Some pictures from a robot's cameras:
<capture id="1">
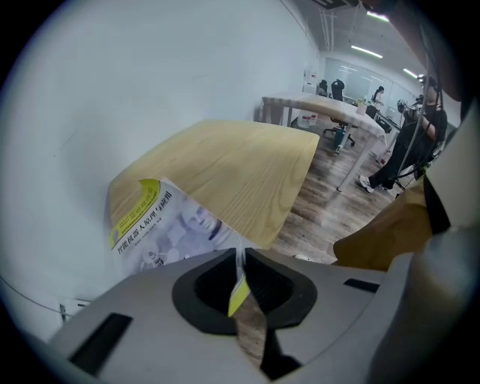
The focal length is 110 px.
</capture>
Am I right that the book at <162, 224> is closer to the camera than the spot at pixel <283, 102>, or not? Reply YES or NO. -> YES
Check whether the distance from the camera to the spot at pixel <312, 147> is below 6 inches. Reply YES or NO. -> NO
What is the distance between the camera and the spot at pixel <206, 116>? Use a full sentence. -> The estimated depth of the spot at pixel <206, 116> from the camera is 23.4 inches.
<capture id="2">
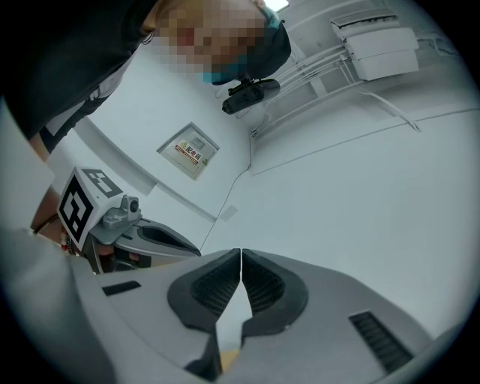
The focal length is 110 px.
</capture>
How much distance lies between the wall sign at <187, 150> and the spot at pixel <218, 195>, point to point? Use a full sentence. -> The distance from the wall sign at <187, 150> to the spot at pixel <218, 195> is 23.1 inches.
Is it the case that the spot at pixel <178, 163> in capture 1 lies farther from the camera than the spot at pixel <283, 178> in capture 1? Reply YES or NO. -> YES
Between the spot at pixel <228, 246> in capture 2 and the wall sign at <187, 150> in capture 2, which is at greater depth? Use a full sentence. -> Between the spot at pixel <228, 246> in capture 2 and the wall sign at <187, 150> in capture 2, the object deeper in the scene is the wall sign at <187, 150> in capture 2.
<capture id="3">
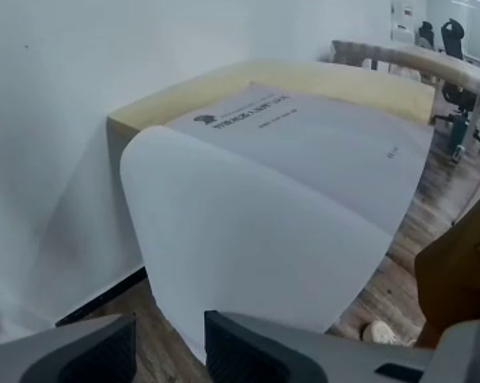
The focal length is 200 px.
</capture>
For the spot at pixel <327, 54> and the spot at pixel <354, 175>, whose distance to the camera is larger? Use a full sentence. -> Of the spot at pixel <327, 54> and the spot at pixel <354, 175>, the more remote from the camera is the spot at pixel <327, 54>.
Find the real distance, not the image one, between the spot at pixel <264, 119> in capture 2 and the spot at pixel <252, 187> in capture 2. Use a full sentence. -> Going straight from the spot at pixel <264, 119> in capture 2 to the spot at pixel <252, 187> in capture 2 covers 47.1 inches.
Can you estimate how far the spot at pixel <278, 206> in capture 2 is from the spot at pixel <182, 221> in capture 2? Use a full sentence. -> The distance from the spot at pixel <182, 221> in capture 2 to the spot at pixel <278, 206> in capture 2 is 33.3 inches.
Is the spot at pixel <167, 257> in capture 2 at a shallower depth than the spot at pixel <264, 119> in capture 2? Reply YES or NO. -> YES
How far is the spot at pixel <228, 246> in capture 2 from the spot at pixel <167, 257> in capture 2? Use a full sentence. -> Measured point to point, the spot at pixel <228, 246> in capture 2 and the spot at pixel <167, 257> in capture 2 are 36.9 inches apart.
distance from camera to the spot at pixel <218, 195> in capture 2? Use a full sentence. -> The image puts the spot at pixel <218, 195> in capture 2 at a depth of 47.6 inches.
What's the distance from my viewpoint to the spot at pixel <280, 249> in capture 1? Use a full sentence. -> The scene depth at the spot at pixel <280, 249> in capture 1 is 30.4 inches.
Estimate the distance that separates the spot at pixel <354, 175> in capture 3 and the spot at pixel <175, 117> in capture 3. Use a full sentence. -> The vector from the spot at pixel <354, 175> in capture 3 to the spot at pixel <175, 117> in capture 3 has a length of 11.5 inches.
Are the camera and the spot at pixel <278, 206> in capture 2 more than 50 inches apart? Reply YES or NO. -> NO
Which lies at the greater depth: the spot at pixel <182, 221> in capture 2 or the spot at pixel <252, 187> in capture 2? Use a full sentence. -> Seen from the camera, of the spot at pixel <182, 221> in capture 2 and the spot at pixel <252, 187> in capture 2 the further one is the spot at pixel <252, 187> in capture 2.
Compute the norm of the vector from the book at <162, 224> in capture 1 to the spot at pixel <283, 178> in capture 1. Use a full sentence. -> A string stretched from the book at <162, 224> in capture 1 to the spot at pixel <283, 178> in capture 1 would measure 9.3 inches.
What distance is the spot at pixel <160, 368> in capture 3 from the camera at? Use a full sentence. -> Along the camera's viewing axis, the spot at pixel <160, 368> in capture 3 is 21.6 inches out.
